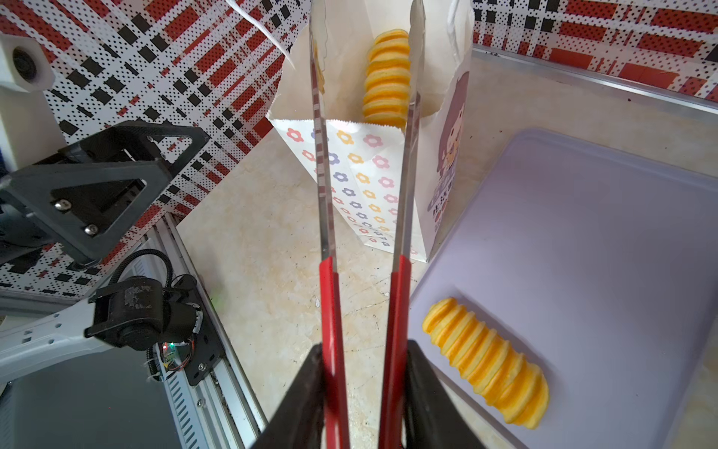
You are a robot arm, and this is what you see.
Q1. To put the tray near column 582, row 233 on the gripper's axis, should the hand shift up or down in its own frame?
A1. Move down.

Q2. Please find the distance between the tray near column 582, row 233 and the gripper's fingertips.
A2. I'd put it at 37.5 cm.

